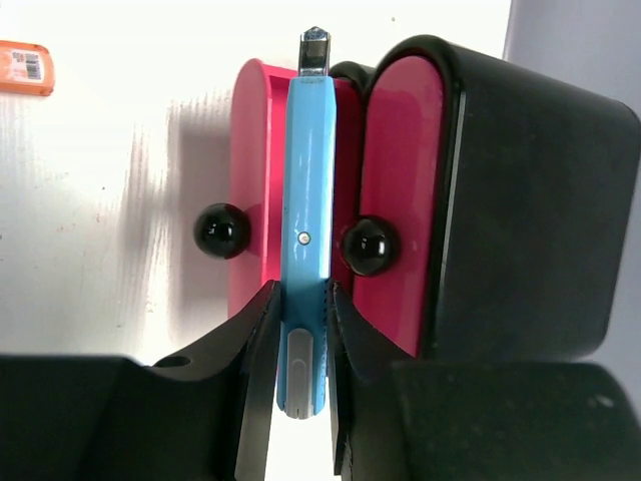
What's the camera depth reading for pixel [81, 253] (centimetres)? 25.8 cm.
i need the depth for pixel [314, 186]
I need it in centimetres. 13.7 cm.
Can you tell if pixel [270, 263] is more than 30 cm away from the camera? True or false? False.
Pixel [259, 182] farther than pixel [269, 325] by (centimetres)? 10.4 cm.
Given 34 cm, is pixel [238, 95] nearer the camera than that? True or false? True.
Give me the depth of pixel [238, 378]. I need it in centimetres. 5.8 cm.
If you measured straight from pixel [81, 253] to pixel [270, 263] with a ruler, what would you get (centimetres)? 14.4 cm.
